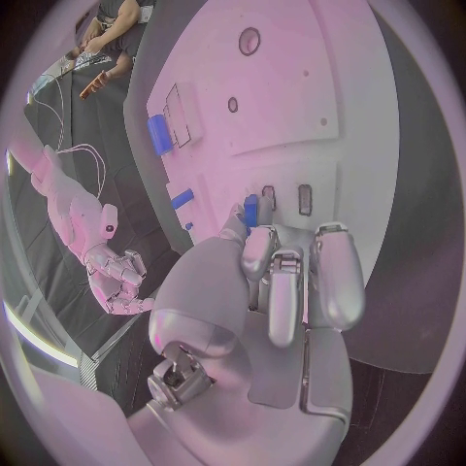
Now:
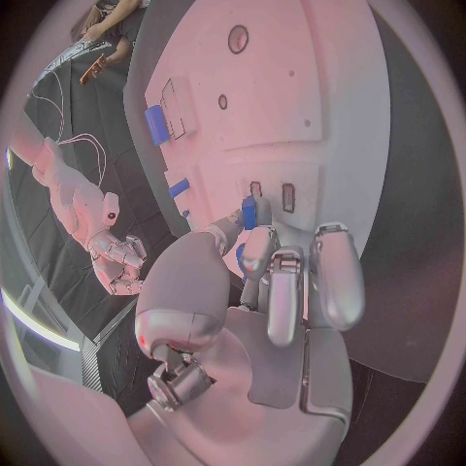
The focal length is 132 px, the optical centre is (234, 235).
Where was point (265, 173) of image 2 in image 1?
[279, 176]
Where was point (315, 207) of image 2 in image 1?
[332, 207]
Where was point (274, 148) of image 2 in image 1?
[288, 149]
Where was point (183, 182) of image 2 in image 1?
[186, 192]
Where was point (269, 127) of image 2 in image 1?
[283, 128]
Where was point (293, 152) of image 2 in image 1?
[308, 153]
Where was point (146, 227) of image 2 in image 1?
[145, 243]
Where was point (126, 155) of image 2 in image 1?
[126, 170]
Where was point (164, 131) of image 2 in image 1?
[167, 141]
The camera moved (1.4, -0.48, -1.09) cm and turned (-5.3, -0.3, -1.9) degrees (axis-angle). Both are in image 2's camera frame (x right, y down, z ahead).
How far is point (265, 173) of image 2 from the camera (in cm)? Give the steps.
In image 1: (279, 176)
Lens distortion: too large to triangulate
Estimated depth ≈ 11.9 cm
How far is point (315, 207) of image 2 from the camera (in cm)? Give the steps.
In image 1: (332, 207)
Lens distortion: too large to triangulate
Estimated depth ≈ 10.0 cm
